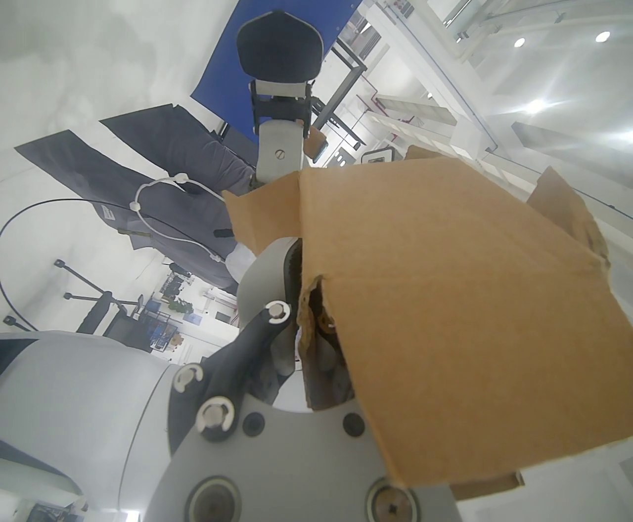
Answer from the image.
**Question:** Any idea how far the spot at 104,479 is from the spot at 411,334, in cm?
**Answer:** Roughly 43 centimetres

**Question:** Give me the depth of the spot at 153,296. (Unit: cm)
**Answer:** Roughly 423 centimetres

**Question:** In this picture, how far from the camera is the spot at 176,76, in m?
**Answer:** Roughly 0.36 metres

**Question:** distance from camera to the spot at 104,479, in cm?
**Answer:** Roughly 26 centimetres

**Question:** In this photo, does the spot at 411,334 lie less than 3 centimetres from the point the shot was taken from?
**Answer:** No

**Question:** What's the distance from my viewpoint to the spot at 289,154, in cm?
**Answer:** Roughly 20 centimetres

